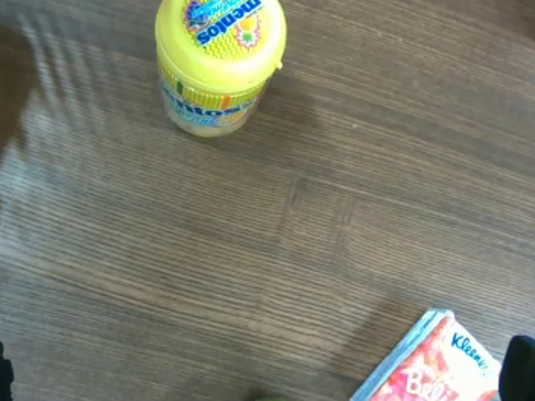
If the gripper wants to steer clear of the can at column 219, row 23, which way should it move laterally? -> Right
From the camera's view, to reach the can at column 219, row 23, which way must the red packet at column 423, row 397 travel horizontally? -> Left
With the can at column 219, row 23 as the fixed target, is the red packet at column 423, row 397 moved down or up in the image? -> Up
